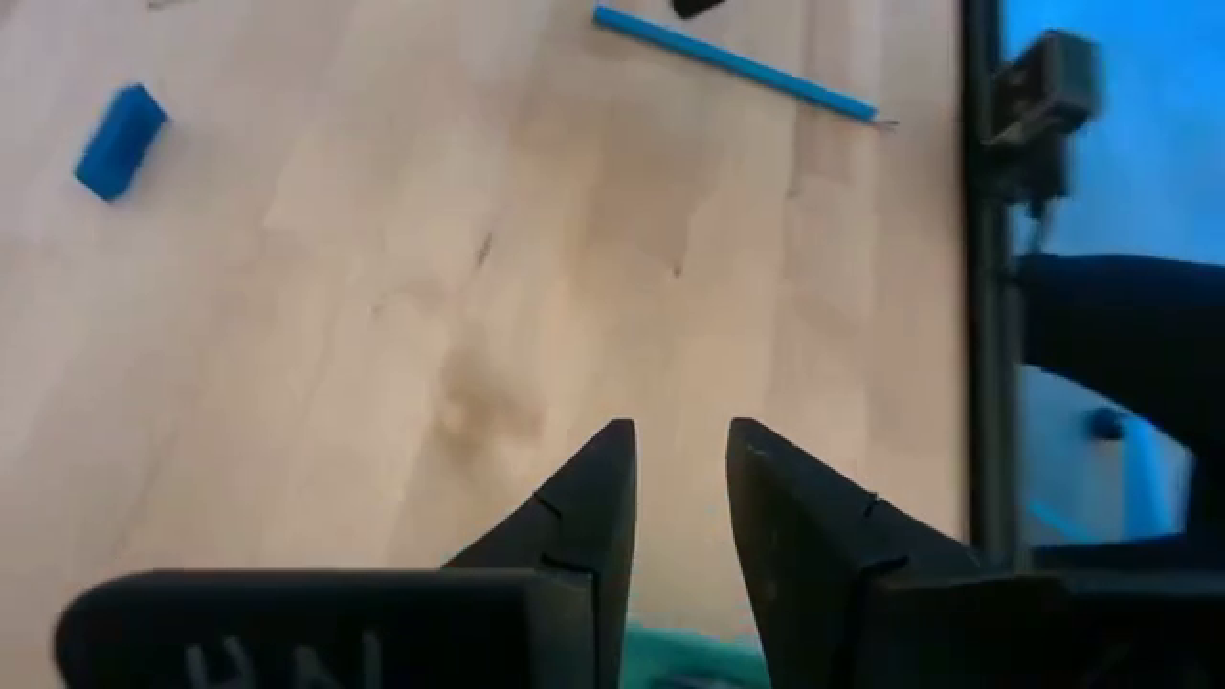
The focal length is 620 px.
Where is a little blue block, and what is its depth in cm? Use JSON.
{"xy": [134, 117], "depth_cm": 26.3}
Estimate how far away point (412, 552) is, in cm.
23.4
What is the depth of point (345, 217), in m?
0.274
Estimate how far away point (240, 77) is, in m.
0.290
